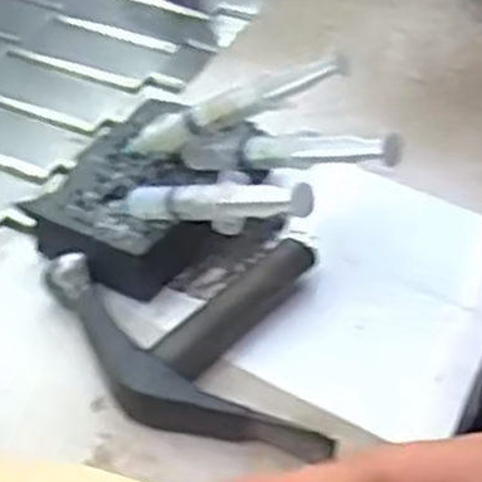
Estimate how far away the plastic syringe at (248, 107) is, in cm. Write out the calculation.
Edges: (132, 150), (340, 57)
Actual size ≈ 12.1 cm
Size in pixels = sqrt((340 - 132)^2 + (150 - 57)^2) = 228 px
Focal length ≈ 910 px
Distance from the camera = focal length * actual size / size in pixels = 910 * 12.1 / 228 = 48.3 cm
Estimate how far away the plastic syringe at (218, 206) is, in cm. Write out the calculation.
Edges: (123, 206), (313, 206)
Actual size ≈ 9.0 cm
Size in pixels = 313 - 123 = 190 px
Distance from the camera = focal length * actual size / size in pixels = 910 * 9.0 / 190 = 43.1 cm
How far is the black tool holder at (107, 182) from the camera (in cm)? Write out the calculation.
Edges: (30, 221), (174, 106)
Actual size ≈ 10.2 cm
Size in pixels = sqrt((174 - 30)^2 + (221 - 106)^2) = 184 px
Distance from the camera = focal length * actual size / size in pixels = 910 * 10.2 / 184 = 50.4 cm
